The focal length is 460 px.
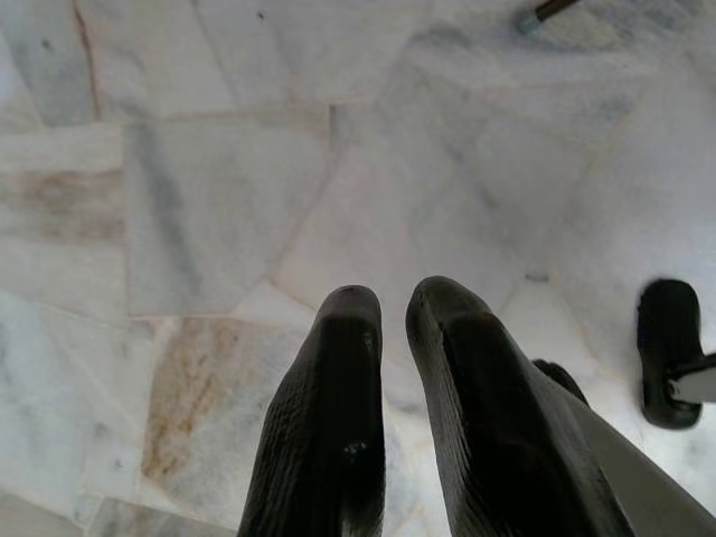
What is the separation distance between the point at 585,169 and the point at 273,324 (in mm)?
512

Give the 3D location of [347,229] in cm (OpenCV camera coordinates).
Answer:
(-2.4, -6.2, 69.1)

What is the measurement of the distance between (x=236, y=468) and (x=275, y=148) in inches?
20.11

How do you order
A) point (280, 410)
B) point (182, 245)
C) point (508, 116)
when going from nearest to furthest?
1. point (280, 410)
2. point (508, 116)
3. point (182, 245)

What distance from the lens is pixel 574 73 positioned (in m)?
0.641

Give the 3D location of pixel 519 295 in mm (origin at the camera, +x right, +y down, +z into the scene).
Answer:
(223, 36, 647)

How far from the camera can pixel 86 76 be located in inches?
32.21

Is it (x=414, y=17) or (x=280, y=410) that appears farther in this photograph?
(x=414, y=17)

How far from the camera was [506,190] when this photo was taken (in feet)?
2.142

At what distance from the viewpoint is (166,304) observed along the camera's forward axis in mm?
744

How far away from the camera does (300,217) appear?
703mm

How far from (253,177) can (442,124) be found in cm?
30.2

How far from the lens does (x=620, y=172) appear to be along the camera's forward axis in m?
0.630

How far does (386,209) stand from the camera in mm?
681

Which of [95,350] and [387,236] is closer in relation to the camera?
[387,236]

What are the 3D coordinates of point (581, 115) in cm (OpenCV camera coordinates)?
(30.8, -21.9, 63.9)

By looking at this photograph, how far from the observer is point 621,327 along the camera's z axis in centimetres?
62.7

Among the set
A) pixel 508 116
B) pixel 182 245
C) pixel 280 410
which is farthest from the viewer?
pixel 182 245

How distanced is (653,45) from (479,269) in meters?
0.392

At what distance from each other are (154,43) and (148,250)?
0.366 m

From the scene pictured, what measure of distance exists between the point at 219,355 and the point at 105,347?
0.215m

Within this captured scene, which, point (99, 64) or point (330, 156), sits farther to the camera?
point (99, 64)

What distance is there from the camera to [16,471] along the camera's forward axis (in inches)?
31.76
